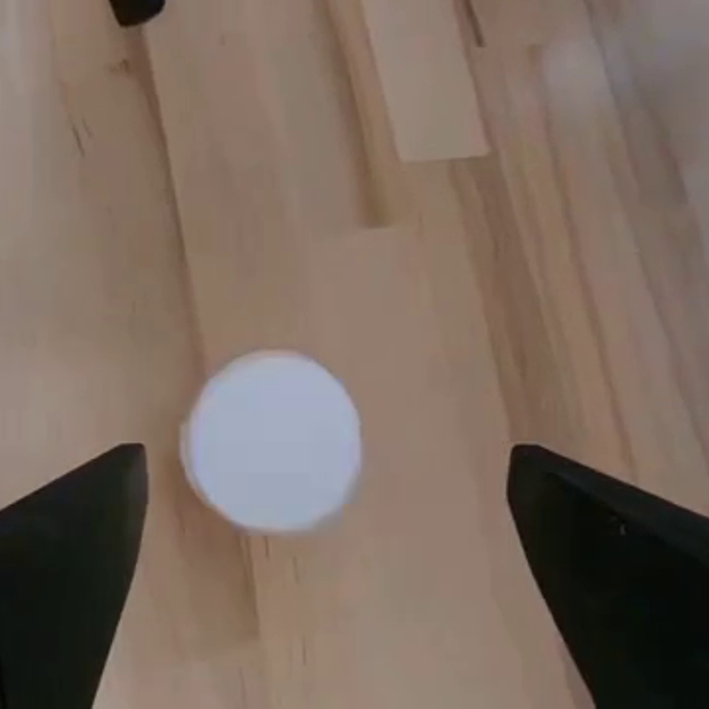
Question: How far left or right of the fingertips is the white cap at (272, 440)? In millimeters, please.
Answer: 12 millimetres to the left

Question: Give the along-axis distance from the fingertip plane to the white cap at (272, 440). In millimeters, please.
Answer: approx. 48 millimetres

